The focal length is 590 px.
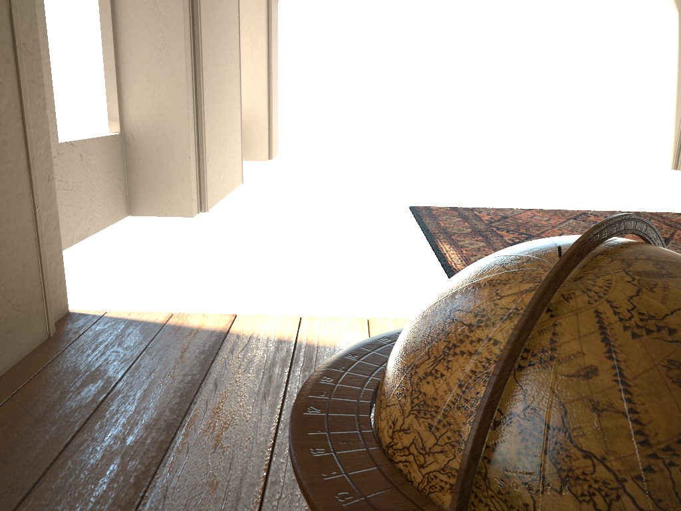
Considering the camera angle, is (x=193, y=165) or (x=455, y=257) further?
(x=193, y=165)

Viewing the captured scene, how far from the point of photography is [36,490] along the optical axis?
2535 mm

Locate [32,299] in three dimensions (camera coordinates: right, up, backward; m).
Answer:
(-2.03, -0.21, -3.90)

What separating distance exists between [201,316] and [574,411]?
3953 mm

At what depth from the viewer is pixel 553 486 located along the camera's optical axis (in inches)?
35.4

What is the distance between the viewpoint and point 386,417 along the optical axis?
1.19 metres

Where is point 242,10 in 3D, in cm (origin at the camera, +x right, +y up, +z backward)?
(-247, 647, -1486)

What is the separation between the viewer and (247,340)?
416 centimetres

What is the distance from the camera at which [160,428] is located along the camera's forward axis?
119 inches

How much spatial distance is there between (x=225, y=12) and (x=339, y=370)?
31.1 feet

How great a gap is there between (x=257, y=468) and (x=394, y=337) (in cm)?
135

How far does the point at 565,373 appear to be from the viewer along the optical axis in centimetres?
94

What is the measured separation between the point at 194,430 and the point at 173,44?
6.15 meters

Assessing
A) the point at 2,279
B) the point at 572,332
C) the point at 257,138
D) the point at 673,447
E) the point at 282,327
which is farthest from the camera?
the point at 257,138

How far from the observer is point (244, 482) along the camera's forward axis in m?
2.62

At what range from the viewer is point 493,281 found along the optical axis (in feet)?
3.75

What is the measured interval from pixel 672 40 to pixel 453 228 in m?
12.9

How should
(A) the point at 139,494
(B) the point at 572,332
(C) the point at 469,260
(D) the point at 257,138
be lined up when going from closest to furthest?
(B) the point at 572,332 < (A) the point at 139,494 < (C) the point at 469,260 < (D) the point at 257,138

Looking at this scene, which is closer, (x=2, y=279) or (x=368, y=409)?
(x=368, y=409)

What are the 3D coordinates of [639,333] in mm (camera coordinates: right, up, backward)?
(480, -105, -947)

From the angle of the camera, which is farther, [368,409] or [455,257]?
[455,257]

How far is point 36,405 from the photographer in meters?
3.22

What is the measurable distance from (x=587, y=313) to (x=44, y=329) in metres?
3.95
